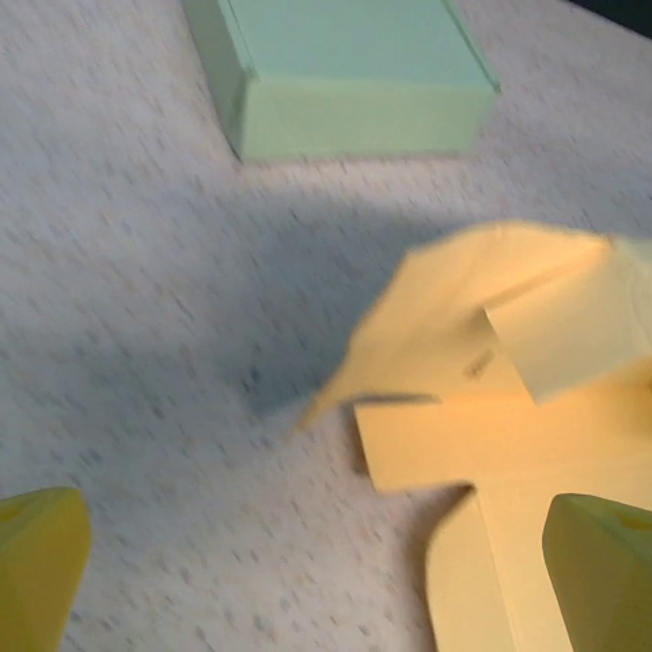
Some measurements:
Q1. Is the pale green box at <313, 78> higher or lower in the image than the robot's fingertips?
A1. Higher

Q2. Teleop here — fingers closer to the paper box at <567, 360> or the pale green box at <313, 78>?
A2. The paper box

